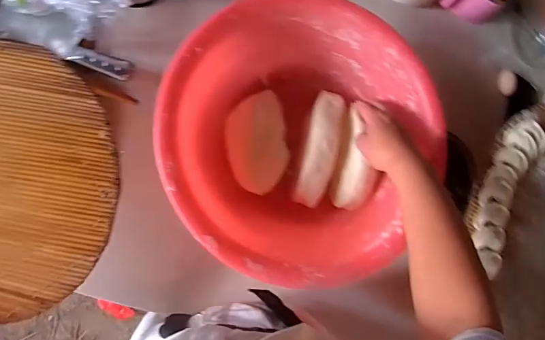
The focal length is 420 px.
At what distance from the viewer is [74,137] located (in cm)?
45.9

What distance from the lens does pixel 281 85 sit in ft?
2.16

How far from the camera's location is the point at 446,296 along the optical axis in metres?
0.34

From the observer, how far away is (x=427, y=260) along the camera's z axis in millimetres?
378

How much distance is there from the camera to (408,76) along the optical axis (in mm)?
547

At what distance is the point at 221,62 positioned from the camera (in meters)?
0.52

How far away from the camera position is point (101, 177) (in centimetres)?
46.7

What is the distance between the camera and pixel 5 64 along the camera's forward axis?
1.448 ft

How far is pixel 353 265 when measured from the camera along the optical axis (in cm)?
48.3
